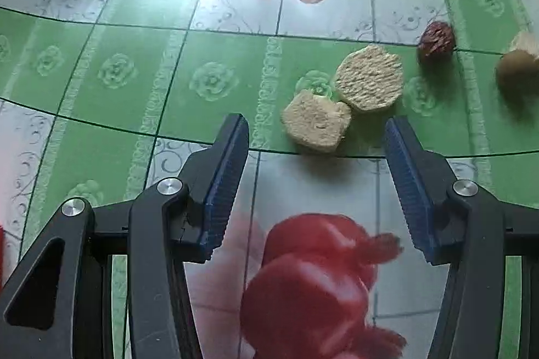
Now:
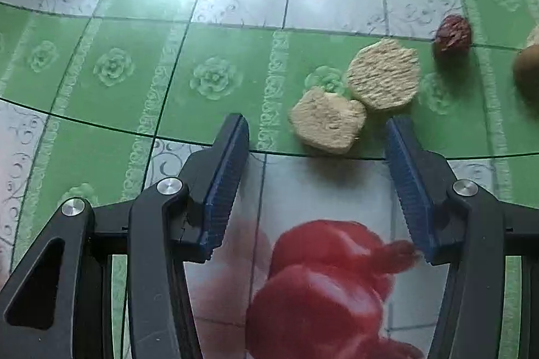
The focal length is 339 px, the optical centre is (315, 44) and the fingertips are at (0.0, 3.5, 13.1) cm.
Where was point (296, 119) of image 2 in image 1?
[287, 120]
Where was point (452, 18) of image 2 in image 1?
[436, 25]
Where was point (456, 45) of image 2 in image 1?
[439, 51]
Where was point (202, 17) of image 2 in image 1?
[201, 24]
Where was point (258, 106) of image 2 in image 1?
[253, 108]
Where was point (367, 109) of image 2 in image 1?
[352, 110]
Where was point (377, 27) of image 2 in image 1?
[365, 34]
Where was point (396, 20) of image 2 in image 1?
[383, 27]
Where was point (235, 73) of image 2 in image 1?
[232, 77]
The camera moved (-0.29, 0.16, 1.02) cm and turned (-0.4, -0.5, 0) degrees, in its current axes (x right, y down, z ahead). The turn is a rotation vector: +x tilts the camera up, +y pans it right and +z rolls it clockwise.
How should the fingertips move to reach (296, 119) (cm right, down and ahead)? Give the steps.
In image 1: (287, 120)
Lens distortion: small
Without the rotation = (287, 120) rotated by (0.4, 0.5, 0) degrees = (290, 117)
Disparity in x = 290 − 296 = -6 px, too small to triangulate
Depth ≈ 12.0 cm
Right of the camera = (x − centre x) × depth / focal length = (296 − 315) × 12.0 / 339 = -0.7 cm
Down from the camera = (y − centre y) × depth / focal length = (119 − 44) × 12.0 / 339 = 2.7 cm
Offset = (right, down, depth) − fingertips = (-0.7, 2.7, 12.0) − (0.0, 3.5, 13.1) = (-0.7, -0.8, -1.1) cm
Is that point where the fingertips would close? yes
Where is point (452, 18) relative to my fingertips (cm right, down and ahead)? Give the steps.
In image 1: (436, 25)
Lens distortion: too large to triangulate
Depth ≈ 14.9 cm
Right of the camera ≈ 6.4 cm
Down from the camera ≈ -1.2 cm
Offset = (right, down, depth) − fingertips = (6.4, -1.2, 14.9) − (0.0, 3.5, 13.1) = (6.4, -4.7, 1.8) cm
Is that point where the fingertips would close? no
